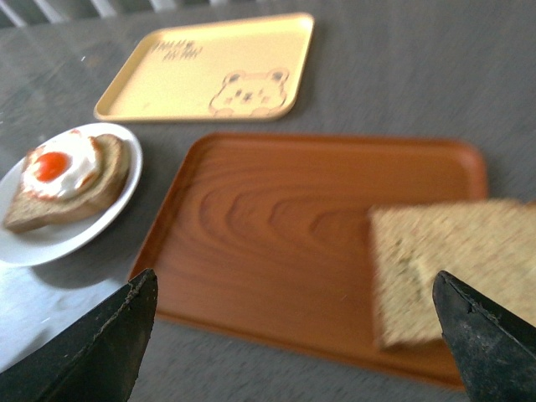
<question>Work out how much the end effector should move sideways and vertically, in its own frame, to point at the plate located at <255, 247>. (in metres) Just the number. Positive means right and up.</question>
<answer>(-0.020, -0.119)</answer>
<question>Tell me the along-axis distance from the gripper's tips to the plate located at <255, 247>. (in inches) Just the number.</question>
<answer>6.8</answer>
